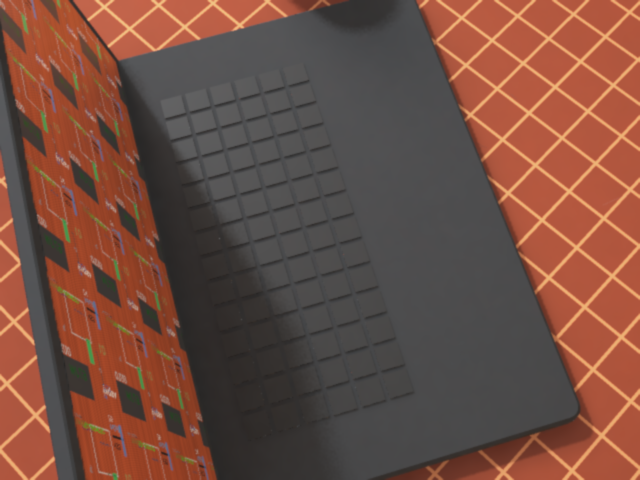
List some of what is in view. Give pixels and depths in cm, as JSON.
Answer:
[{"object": "laptop", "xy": [264, 252], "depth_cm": 63.4}]

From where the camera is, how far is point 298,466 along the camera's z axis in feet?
1.899

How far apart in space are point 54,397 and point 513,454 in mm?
322

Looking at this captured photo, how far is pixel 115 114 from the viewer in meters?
0.633

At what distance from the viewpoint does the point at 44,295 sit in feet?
1.316

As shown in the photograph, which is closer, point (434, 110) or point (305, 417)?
point (305, 417)

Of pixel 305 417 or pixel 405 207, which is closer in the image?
pixel 305 417

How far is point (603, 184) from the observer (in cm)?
66.0

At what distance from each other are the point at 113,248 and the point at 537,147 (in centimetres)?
32.5

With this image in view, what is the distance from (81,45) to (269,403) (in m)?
0.267

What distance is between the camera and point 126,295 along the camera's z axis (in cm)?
51.6

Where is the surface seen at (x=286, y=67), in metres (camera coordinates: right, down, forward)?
(-0.025, -0.130, 0.691)

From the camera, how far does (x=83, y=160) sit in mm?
524

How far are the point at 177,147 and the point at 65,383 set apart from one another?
12.03 inches

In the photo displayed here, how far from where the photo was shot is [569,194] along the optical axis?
658 millimetres

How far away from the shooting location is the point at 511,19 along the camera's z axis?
71.7cm

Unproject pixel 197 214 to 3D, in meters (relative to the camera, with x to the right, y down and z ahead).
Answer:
(-0.087, -0.018, 0.647)

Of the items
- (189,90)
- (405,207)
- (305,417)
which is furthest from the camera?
(189,90)
